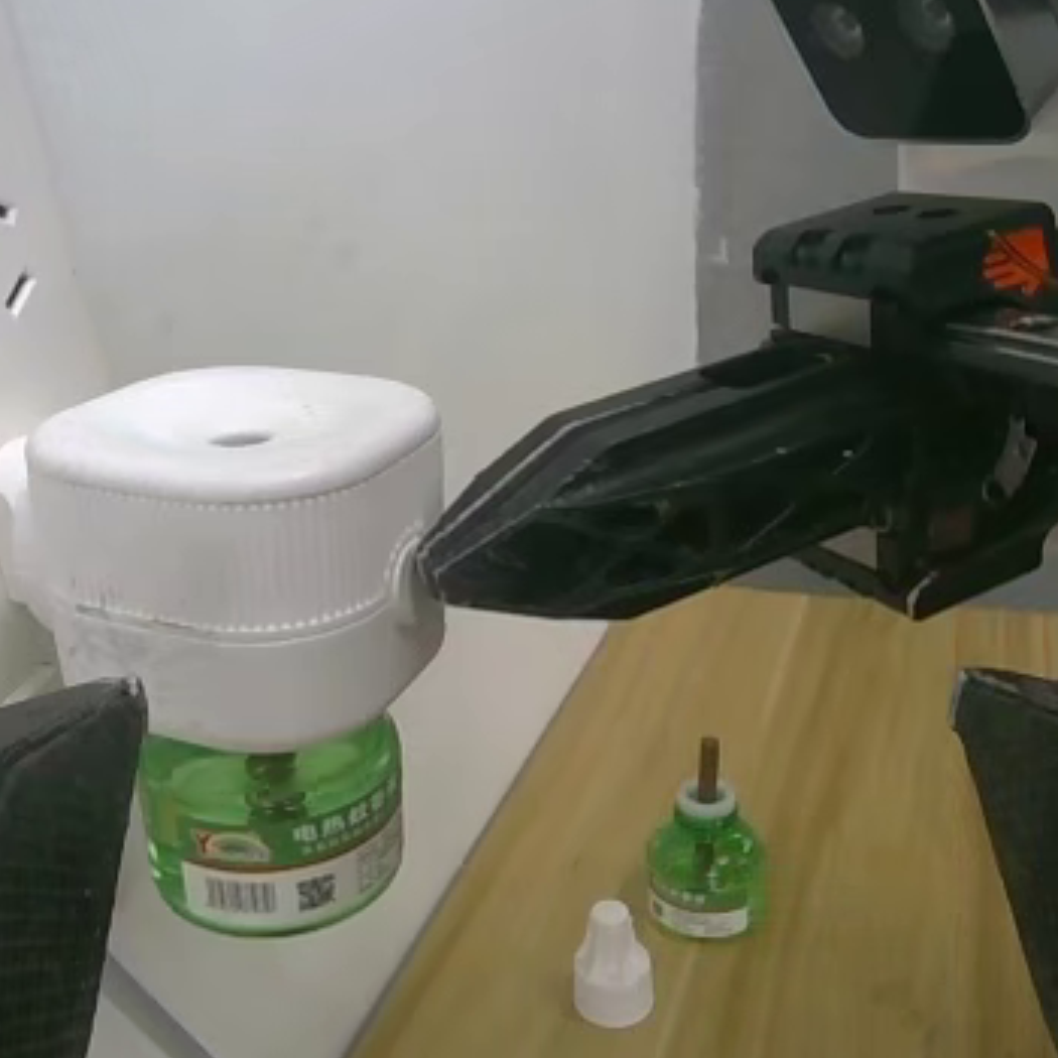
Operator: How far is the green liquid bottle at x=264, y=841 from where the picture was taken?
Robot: I'd estimate 17.9 cm.
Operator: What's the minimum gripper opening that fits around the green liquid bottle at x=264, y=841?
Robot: Something like 3.9 cm.
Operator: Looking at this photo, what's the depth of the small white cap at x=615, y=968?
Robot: Around 38.6 cm.
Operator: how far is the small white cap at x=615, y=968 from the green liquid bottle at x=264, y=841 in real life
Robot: They're about 23.4 cm apart.
